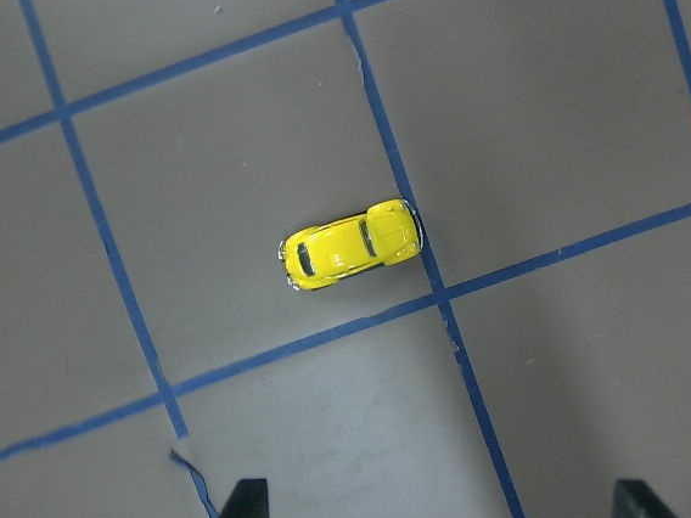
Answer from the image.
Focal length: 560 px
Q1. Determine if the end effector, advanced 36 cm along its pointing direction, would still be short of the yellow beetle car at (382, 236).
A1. no

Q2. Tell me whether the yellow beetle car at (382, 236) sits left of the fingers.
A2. yes

